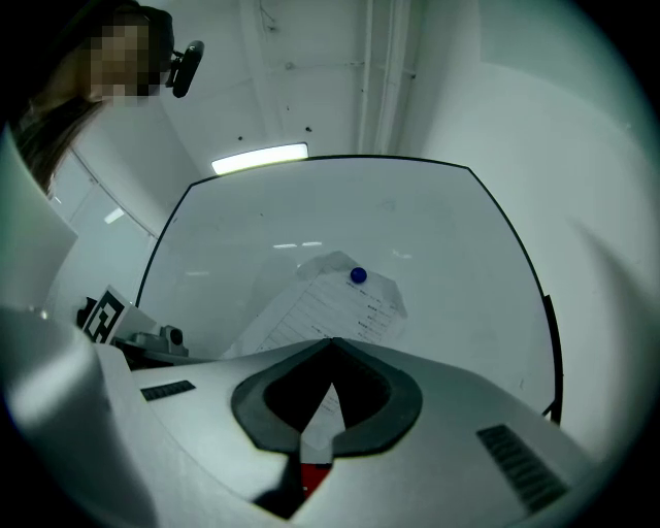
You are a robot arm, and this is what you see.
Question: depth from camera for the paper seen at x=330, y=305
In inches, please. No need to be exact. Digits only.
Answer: 10

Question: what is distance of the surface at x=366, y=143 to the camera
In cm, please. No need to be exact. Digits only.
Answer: 186

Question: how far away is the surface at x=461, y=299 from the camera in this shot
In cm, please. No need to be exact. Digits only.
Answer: 25

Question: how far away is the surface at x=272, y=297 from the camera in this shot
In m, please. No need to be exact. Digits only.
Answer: 0.27

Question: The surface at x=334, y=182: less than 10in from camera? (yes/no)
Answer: No

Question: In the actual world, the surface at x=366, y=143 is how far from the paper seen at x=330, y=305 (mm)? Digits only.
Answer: 2428

